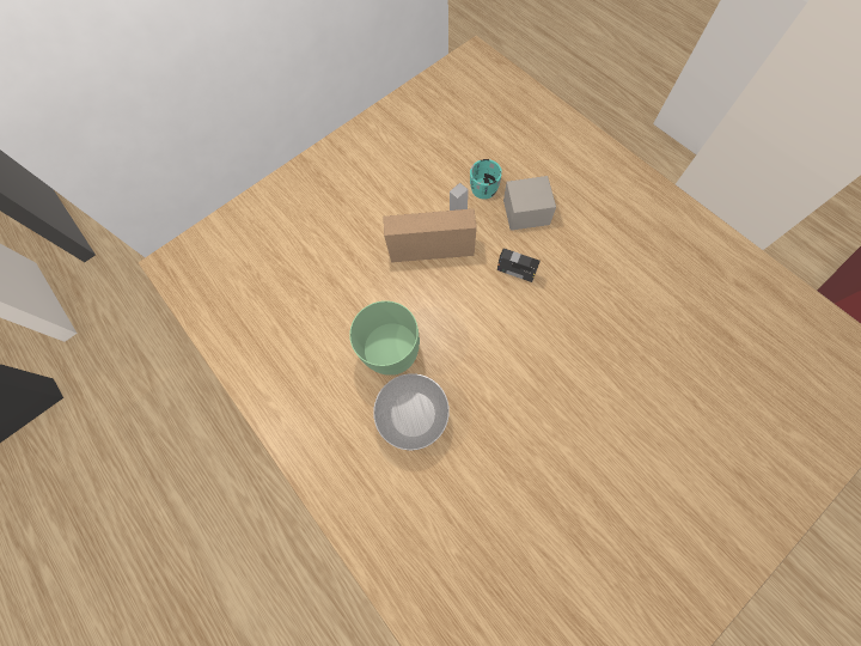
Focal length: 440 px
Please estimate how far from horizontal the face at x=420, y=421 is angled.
approximately 0 degrees
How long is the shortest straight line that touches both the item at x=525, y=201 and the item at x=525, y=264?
approximately 6.1 cm
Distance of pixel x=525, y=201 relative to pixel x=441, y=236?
approximately 15.1 cm
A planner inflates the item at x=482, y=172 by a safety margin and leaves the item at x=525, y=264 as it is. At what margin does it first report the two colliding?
approximately 12.0 cm
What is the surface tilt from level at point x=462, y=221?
approximately 1 degree
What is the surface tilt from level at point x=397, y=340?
approximately 0 degrees
